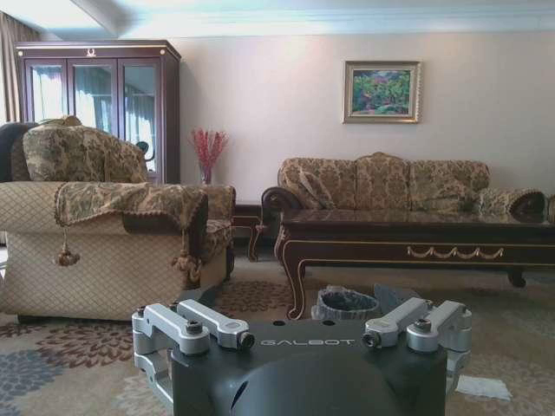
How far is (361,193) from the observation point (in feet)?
11.12

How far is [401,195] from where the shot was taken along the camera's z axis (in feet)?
11.03

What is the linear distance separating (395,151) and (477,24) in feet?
5.02

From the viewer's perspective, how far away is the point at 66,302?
1549 mm

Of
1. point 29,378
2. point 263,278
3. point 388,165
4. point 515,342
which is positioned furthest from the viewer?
point 388,165

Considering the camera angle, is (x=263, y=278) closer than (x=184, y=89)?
Yes

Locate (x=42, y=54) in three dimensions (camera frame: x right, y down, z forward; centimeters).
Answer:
(-237.4, -158.9, 340.0)

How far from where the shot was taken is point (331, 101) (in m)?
3.67

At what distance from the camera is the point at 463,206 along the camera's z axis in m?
3.08

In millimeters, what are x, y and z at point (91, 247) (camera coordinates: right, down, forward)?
(-838, 156, 1521)

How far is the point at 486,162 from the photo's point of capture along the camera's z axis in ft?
11.79

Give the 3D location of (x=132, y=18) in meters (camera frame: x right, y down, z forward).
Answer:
(-1.617, -2.141, 3.740)

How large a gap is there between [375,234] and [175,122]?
9.008 ft

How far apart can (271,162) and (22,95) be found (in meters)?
2.66

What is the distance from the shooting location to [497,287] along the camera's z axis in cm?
231.0

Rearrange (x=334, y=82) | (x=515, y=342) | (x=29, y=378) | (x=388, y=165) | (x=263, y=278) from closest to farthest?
(x=29, y=378), (x=515, y=342), (x=263, y=278), (x=388, y=165), (x=334, y=82)

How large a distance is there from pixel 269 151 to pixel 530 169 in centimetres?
275.9

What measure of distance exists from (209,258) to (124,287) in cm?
42.3

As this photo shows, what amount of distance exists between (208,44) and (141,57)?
0.76 m

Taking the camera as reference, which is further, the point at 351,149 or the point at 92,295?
the point at 351,149

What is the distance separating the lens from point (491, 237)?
1.63 m

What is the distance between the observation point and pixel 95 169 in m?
1.77

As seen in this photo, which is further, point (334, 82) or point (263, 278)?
point (334, 82)
